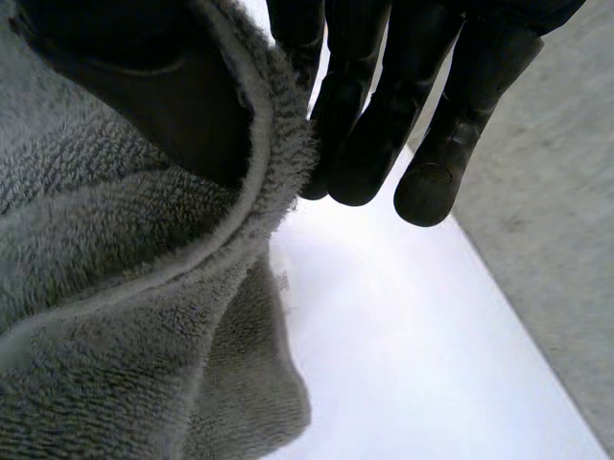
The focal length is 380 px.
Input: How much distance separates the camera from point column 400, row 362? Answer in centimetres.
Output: 35.4 centimeters
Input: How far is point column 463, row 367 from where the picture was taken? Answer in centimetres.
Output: 41.4 centimeters
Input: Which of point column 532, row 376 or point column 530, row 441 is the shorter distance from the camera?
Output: Point column 530, row 441
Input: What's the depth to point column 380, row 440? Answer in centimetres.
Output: 28.9 centimeters
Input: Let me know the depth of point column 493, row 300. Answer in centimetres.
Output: 55.5 centimeters
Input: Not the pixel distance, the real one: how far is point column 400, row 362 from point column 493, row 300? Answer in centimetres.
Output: 27.7 centimeters
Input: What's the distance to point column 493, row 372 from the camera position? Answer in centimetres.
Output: 44.8 centimeters
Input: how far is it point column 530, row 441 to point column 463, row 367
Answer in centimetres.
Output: 11.6 centimeters
